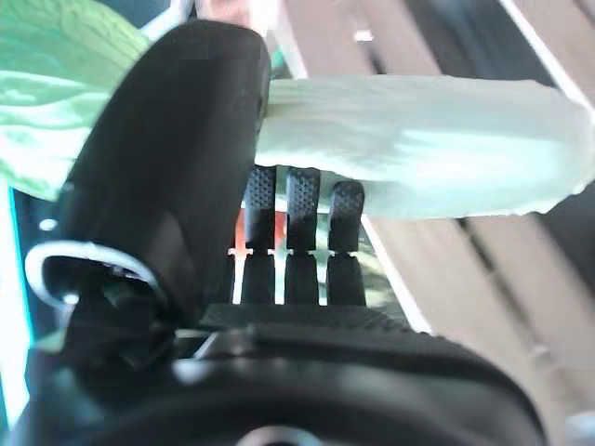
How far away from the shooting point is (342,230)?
0.435 ft

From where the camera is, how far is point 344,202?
12.8 centimetres

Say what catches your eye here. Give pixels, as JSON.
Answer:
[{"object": "pale stalk", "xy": [418, 139]}]

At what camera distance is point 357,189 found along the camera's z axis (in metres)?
0.125
